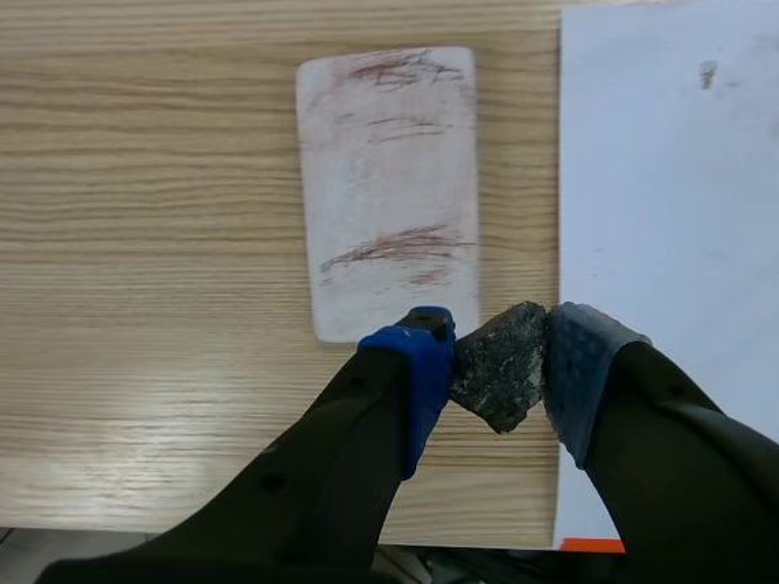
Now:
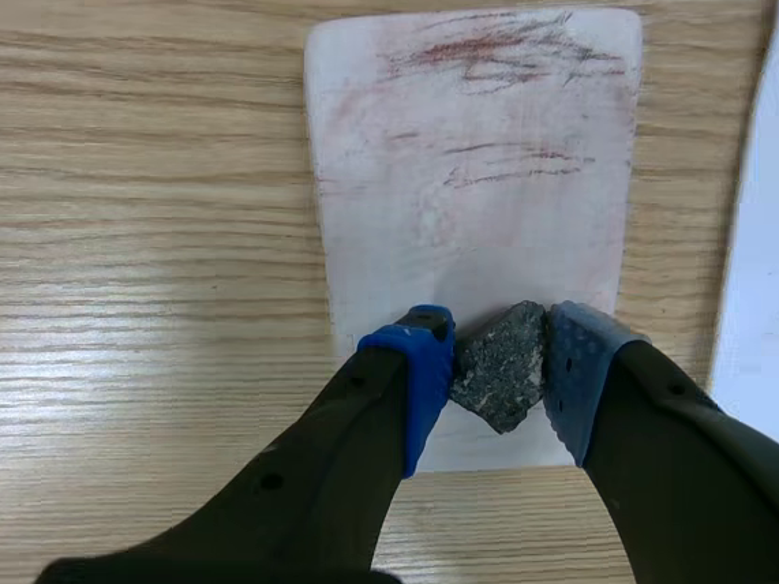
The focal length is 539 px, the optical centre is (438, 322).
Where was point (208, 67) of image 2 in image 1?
[251, 93]
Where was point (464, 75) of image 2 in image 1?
[376, 82]
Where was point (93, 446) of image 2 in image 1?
[160, 333]
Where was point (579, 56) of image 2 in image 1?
[437, 70]
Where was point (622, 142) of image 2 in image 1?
[468, 116]
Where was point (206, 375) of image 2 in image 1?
[234, 281]
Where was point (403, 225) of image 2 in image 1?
[346, 167]
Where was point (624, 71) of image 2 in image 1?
[463, 77]
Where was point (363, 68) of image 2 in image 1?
[324, 81]
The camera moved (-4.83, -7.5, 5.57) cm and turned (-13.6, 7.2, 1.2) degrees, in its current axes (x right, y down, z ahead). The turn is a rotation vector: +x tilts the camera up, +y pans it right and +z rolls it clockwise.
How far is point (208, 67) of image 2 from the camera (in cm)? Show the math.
Same point in image 1: (251, 93)
Lens distortion: small
Without the rotation = (251, 93) rotated by (13.6, -7.2, -1.2) degrees = (128, -94)
Shift in y = -94 − 67 = -161 px
Pixels from centre = -94 − 322 = -416 px
Depth = (focal length × move down − pixels from centre × move ahead) ÷ shift = (539 × (-7.5) − (-416) × 5.57) ÷ (-161) = (-4042.5 − (-2317.12)) ÷ (-161) = -1725.38 ÷ (-161) = 10.7 cm
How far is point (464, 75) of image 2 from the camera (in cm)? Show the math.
Same point in image 1: (376, 82)
Lens distortion: small
Without the rotation = (376, 82) rotated by (13.6, -7.2, -1.2) degrees = (283, -100)
Shift in x = 283 − 464 = -181 px
Pixels from centre = 283 − 438 = -155 px
Depth = (focal length × move right − pixels from centre × move ahead) ÷ shift = (539 × (-4.83) − (-155) × 5.57) ÷ (-181) = (-2603.37 − (-863.35)) ÷ (-181) = -1740.02 ÷ (-181) = 9.6 cm
